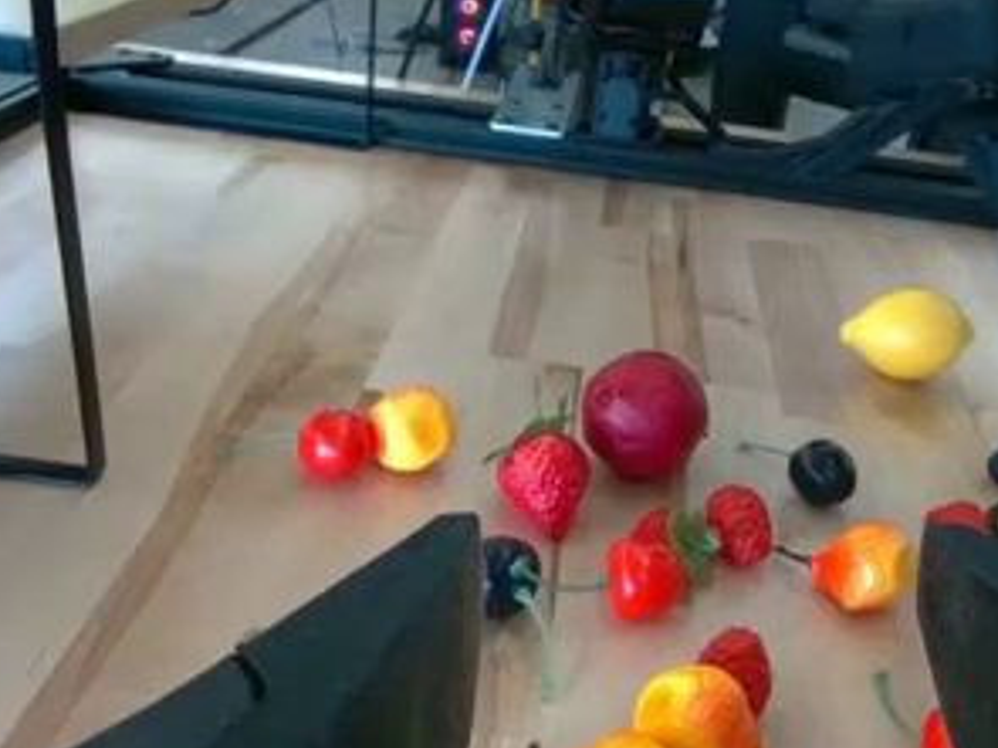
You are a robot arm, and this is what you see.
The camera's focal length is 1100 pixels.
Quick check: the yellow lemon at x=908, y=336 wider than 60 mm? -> No
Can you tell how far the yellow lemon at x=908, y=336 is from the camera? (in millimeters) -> 518 mm
